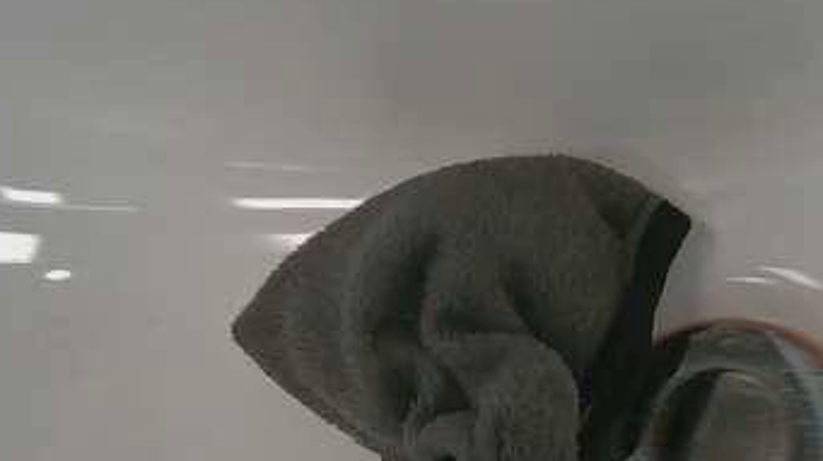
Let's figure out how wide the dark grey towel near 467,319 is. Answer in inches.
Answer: Around 3.1 in.
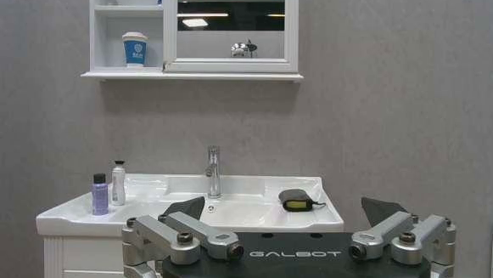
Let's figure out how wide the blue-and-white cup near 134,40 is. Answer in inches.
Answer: Around 3.1 in.
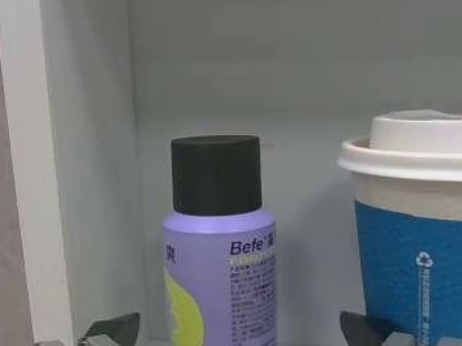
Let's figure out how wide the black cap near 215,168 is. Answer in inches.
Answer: Around 1.3 in.
